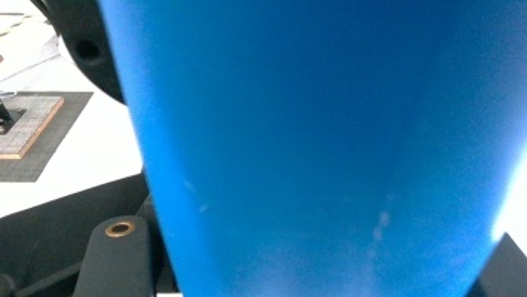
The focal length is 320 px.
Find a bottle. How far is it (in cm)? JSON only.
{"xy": [321, 138], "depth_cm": 4.1}
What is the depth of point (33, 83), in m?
1.65
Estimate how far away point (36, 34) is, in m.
2.11
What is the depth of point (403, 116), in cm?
3.8
